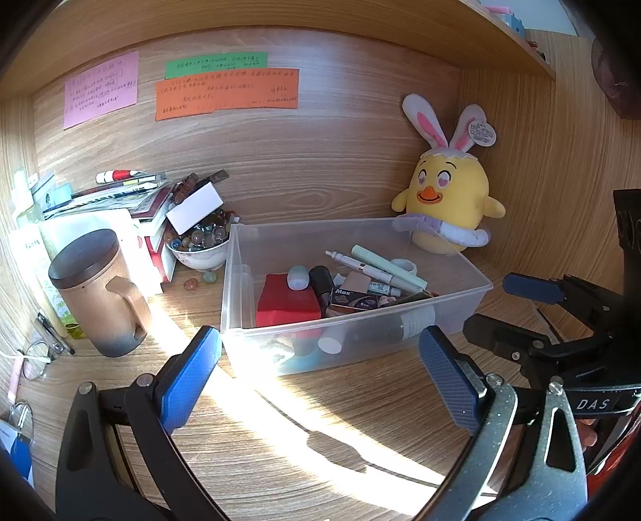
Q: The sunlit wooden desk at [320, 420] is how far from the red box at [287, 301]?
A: Approximately 4.4 inches.
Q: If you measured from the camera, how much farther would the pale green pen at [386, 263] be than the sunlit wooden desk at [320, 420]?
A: Approximately 4.9 inches.
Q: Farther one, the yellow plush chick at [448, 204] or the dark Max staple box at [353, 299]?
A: The yellow plush chick.
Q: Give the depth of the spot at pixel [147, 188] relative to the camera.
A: Approximately 8.5 inches.
